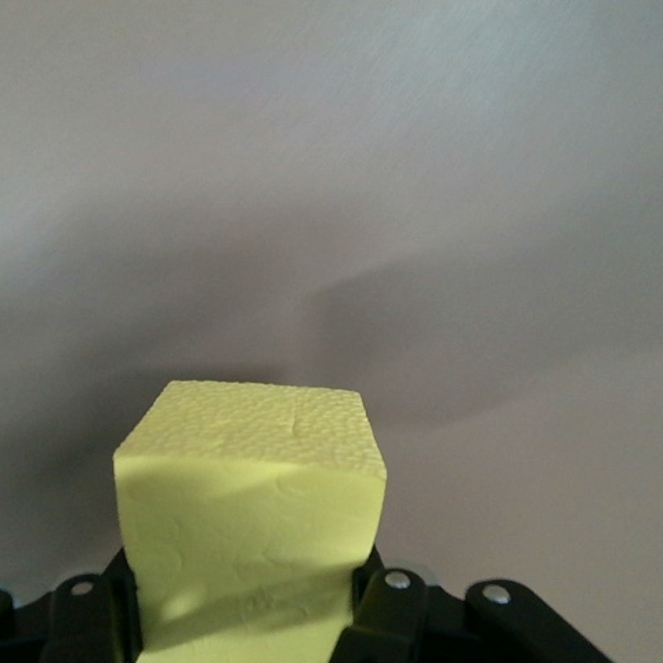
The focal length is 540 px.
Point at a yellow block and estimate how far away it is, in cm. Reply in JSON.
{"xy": [250, 484], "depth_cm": 11.1}
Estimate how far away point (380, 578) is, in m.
0.114
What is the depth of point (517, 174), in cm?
21.7
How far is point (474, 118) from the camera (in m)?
0.211
